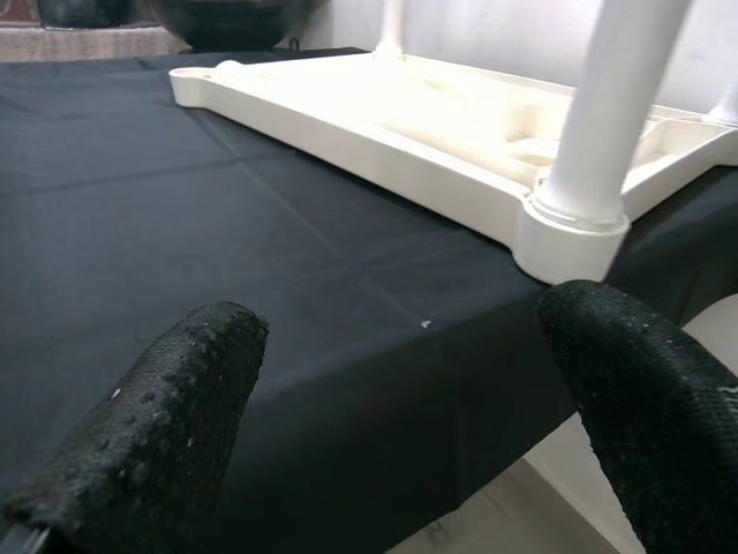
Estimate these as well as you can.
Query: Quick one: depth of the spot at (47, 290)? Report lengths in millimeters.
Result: The spot at (47, 290) lies at roughly 225 millimeters from the camera.
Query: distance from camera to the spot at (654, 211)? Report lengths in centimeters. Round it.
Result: In this image, the depth of the spot at (654, 211) is roughly 34 centimeters.
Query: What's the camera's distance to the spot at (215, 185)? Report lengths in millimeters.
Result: The camera sees the spot at (215, 185) at a depth of 351 millimeters.
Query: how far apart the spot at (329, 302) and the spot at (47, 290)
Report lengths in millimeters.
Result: A straight line from the spot at (329, 302) to the spot at (47, 290) would be 137 millimeters long.
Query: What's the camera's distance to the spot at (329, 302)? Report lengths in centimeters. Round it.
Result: Seen from the camera, the spot at (329, 302) lies at a depth of 23 centimeters.
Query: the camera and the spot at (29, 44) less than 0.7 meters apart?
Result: No
